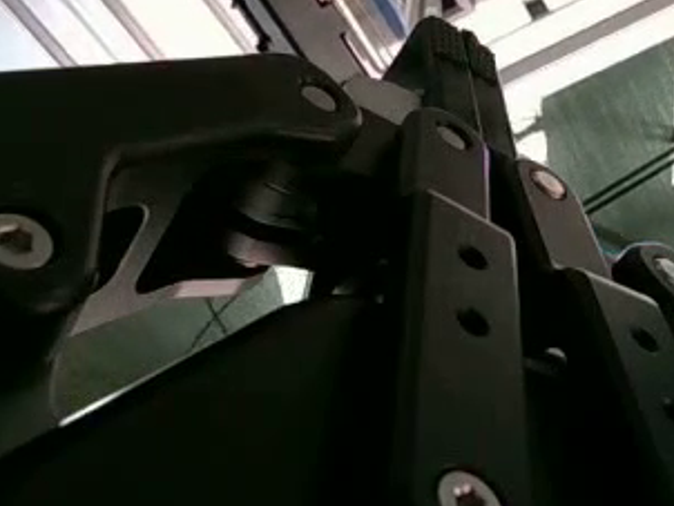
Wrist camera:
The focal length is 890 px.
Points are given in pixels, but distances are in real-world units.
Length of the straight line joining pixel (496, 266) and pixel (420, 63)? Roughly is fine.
It comes to 2 inches.
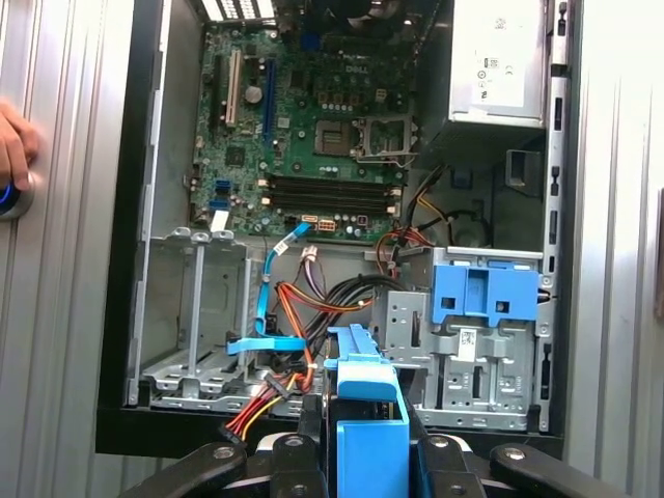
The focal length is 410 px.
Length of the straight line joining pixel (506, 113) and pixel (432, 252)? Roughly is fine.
It comes to 5 inches.
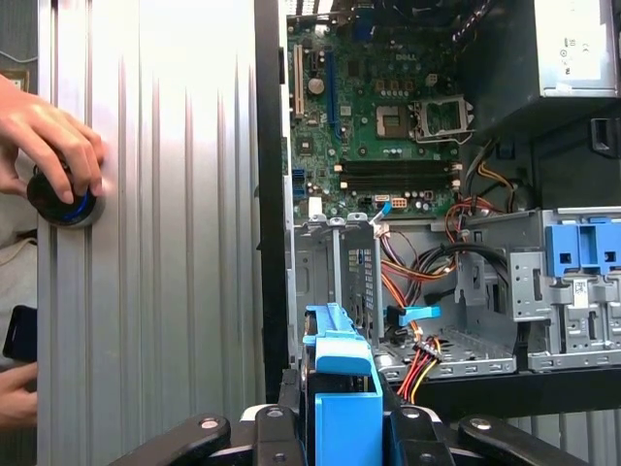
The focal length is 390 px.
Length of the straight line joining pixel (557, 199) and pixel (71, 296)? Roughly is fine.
It comes to 23 inches.
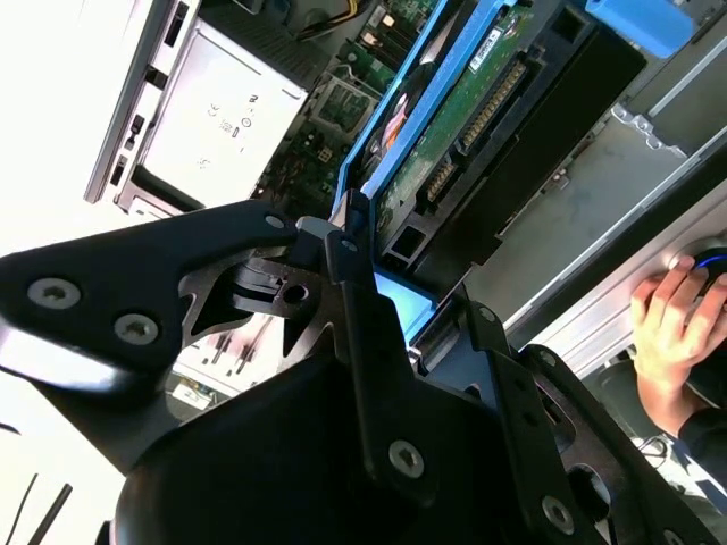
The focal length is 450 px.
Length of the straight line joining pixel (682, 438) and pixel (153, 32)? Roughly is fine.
It comes to 36 inches.
